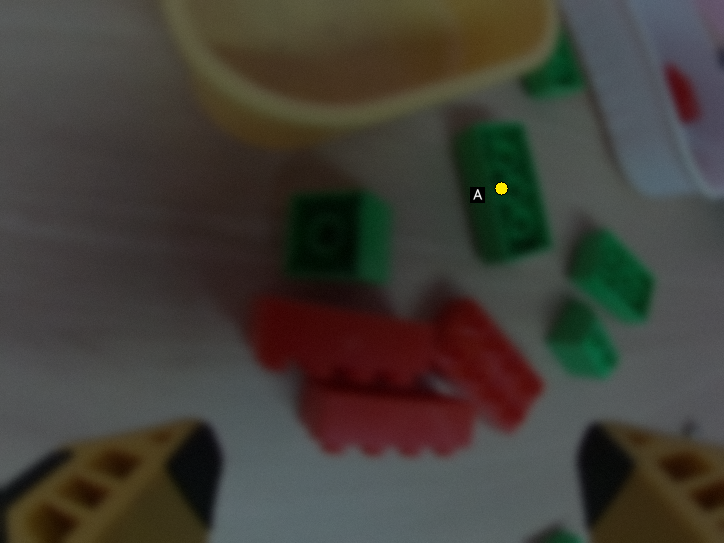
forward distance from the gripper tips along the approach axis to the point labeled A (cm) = 13
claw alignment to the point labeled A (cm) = right by 5, up by 1
